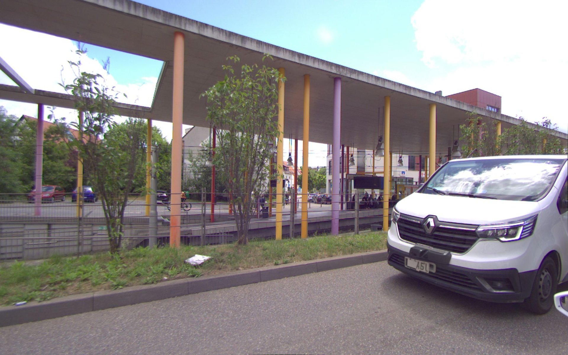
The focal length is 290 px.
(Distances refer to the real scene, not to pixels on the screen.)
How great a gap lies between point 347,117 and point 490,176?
13.0m

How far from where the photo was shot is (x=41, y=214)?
667 inches

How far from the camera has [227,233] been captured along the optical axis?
786 inches

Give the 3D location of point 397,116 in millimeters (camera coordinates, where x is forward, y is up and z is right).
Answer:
(16881, 3502, 6452)

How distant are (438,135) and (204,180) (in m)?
24.9

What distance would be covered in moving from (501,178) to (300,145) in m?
6.51

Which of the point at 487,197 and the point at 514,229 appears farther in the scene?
the point at 487,197

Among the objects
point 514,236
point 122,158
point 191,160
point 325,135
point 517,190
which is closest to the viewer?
point 514,236

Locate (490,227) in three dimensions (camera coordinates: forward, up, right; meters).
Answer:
(3.54, -0.56, 2.48)

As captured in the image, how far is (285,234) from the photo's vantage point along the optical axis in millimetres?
20413

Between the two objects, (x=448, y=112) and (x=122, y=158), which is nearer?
(x=122, y=158)

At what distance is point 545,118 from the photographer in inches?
445

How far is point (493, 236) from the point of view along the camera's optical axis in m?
3.50

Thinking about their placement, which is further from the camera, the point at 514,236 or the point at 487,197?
the point at 487,197

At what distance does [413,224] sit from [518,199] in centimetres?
134

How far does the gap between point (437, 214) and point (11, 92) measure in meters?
20.3

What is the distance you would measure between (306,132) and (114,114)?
7.55 metres

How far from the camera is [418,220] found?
14.5ft

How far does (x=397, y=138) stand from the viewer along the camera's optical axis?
78.1 ft

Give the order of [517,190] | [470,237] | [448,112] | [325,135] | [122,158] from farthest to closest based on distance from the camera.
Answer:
[325,135] > [448,112] > [122,158] > [517,190] > [470,237]

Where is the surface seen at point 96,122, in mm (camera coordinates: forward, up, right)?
(4061, 772, -2649)

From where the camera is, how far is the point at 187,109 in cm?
1723

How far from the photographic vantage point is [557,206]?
12.0 feet
